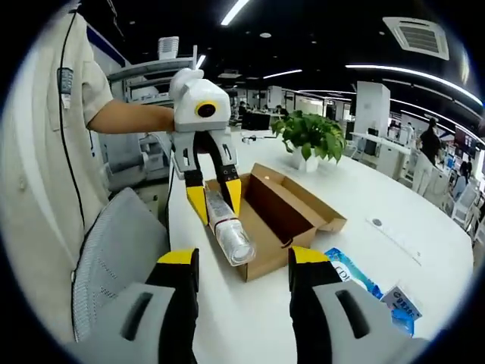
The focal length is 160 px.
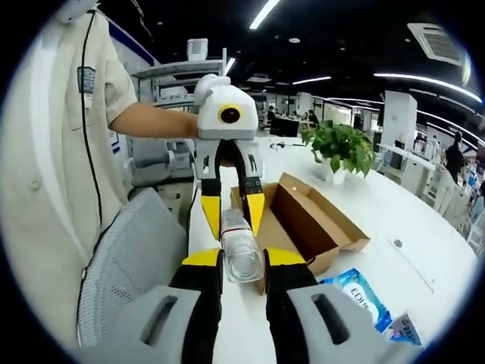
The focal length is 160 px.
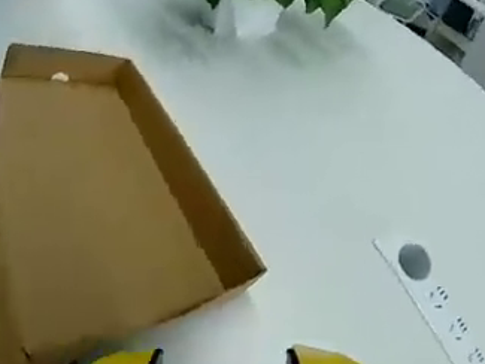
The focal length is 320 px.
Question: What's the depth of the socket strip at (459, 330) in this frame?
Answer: Roughly 9.1 inches.

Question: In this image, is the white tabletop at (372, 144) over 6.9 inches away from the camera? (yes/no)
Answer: yes

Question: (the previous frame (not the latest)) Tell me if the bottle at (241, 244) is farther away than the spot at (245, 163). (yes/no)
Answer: no

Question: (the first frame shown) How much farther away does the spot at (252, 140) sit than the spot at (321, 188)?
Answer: About 30.3 inches.

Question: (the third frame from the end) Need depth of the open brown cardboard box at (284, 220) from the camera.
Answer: The depth is 14.6 inches.

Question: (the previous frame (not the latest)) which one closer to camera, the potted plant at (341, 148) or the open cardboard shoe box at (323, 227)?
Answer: Should be the open cardboard shoe box.

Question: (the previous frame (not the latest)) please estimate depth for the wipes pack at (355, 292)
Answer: 7.2 inches from the camera.

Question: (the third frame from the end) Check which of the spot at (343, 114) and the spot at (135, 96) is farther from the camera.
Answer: The spot at (343, 114) is more distant.

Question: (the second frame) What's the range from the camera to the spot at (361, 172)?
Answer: The depth is 32.7 inches.

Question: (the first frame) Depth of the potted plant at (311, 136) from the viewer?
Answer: It's about 25.1 inches away.

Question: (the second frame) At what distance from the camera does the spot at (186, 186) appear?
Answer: Somewhere near 90.0 inches.

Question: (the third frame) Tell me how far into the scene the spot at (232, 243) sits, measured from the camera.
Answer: That's 8.9 inches.

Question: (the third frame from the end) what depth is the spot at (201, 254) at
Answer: 12.9 inches or so.

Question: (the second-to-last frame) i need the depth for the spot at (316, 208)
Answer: The depth is 18.9 inches.

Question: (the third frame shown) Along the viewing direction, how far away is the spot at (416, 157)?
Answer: About 14.7 inches.

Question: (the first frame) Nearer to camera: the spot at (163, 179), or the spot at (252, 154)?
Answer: The spot at (252, 154), it seems.

